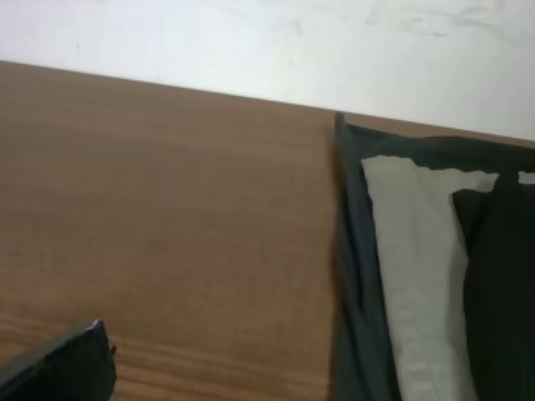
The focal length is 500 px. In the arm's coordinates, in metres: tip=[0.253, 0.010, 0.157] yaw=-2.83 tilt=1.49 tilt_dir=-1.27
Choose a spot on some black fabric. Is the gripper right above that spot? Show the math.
Black fabric: pixel (339, 382)
Spot straight below the gripper: below the image
Offset right in the image ≈ 0.020 m
Offset up in the image ≈ 0.118 m
Image right, in the arm's axes = (cos(yaw), sin(yaw)) = (cos(-2.83), sin(-2.83)) = (-0.952, -0.307)
Image up, in the arm's axes = (-sin(yaw), cos(yaw)) = (0.307, -0.952)
Move = offset right × image right + offset up × image up = 0.020 × (-0.952, -0.307) + 0.118 × (0.307, -0.952) = (0.017, -0.118) m
Target = tip + move = (0.253, 0.010) + (0.017, -0.118) = (0.270, -0.108) m
Length of the move = √(0.017² + (-0.118)²) = 0.119 m
Lined up (within 0.02 m)? 0.119 ≥ 0.02, so no
